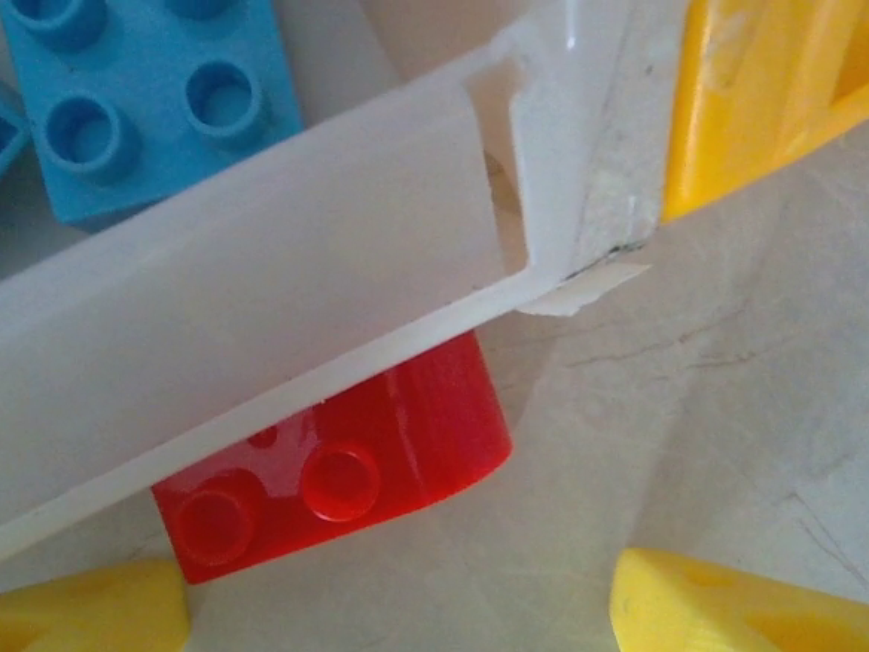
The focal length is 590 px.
| TCP correction for the red lego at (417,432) | Right by 0.3 cm / up by 3.2 cm. |
| sensor-to-red lego distance | 7.3 cm. |
